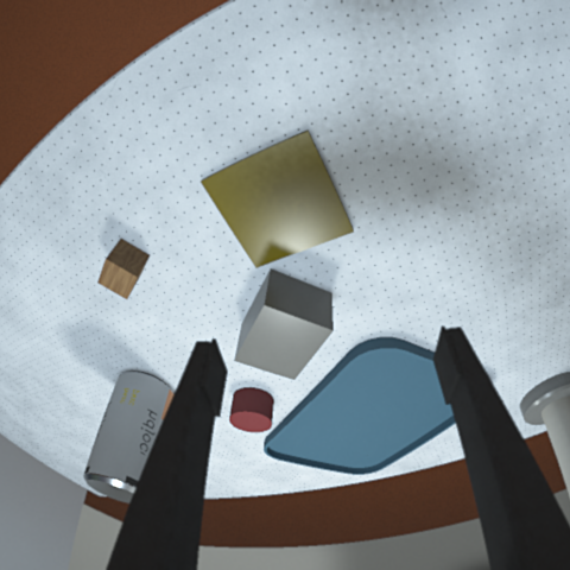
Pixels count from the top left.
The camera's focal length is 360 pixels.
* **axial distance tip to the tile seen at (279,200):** 0.119 m
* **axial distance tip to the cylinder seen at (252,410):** 0.099 m
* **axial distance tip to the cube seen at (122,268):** 0.099 m
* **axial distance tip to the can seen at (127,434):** 0.055 m
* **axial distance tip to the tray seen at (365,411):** 0.120 m
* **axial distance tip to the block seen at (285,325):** 0.085 m
